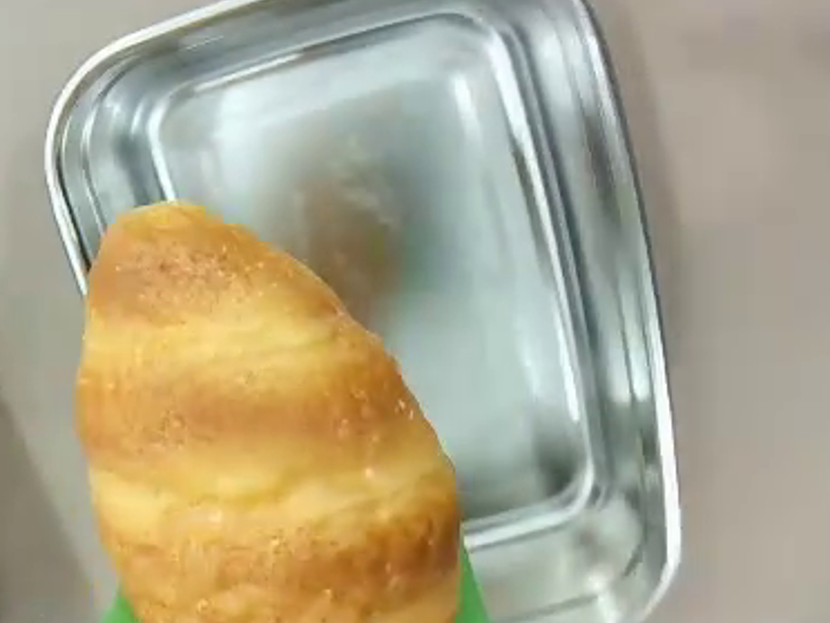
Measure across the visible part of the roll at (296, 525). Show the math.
Physical size: about 4.9 cm
Opposite edges: (103, 541), (458, 513)
Size in the image = sqrt((458 - 103)^2 + (541 - 513)^2) = 356 px
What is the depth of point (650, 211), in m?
0.22
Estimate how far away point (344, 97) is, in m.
0.22
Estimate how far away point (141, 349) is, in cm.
10.1
